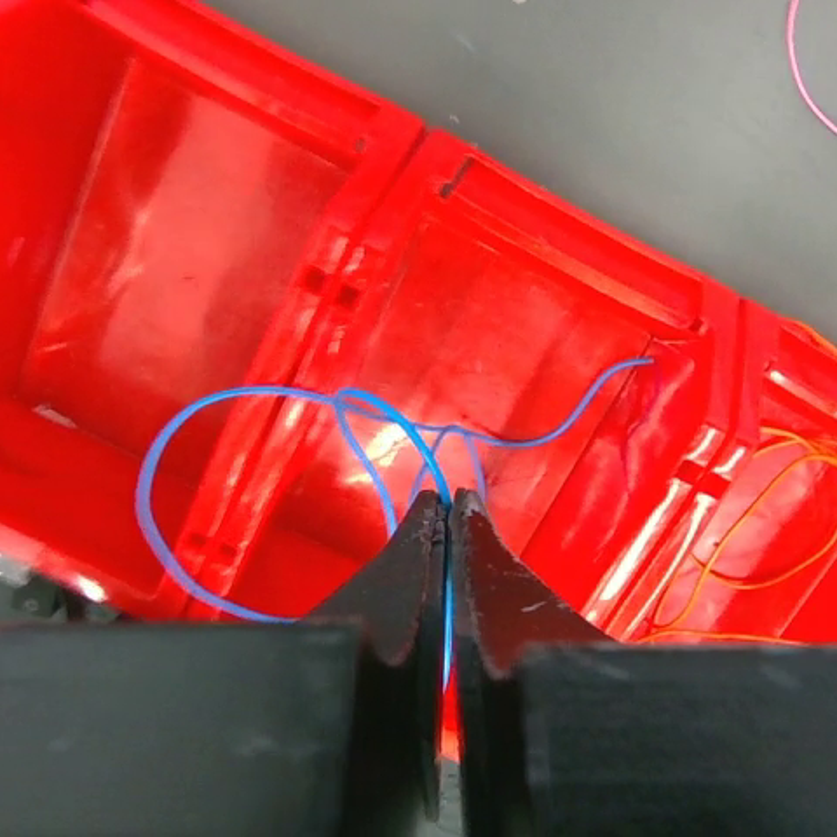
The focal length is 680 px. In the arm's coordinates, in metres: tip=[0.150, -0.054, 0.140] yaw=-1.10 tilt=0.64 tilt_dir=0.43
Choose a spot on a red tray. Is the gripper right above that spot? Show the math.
Red tray: at (124, 187)
Spot straight below the gripper: (444, 394)
Offset right in the image ≈ -0.121 m
Offset up in the image ≈ 0.082 m
Image right, in the arm's axes = (cos(yaw), sin(yaw)) = (cos(-1.10), sin(-1.10)) = (0.454, -0.891)
Image up, in the arm's axes = (-sin(yaw), cos(yaw)) = (0.891, 0.454)
Move = offset right × image right + offset up × image up = -0.121 × (0.454, -0.891) + 0.082 × (0.891, 0.454) = (0.018, 0.145) m
Target = tip + move = (0.150, -0.054) + (0.018, 0.145) = (0.168, 0.091) m
Length of the move = √(0.018² + 0.145²) = 0.146 m
Lined up (within 0.02 m)? 0.146 ≥ 0.02, so no
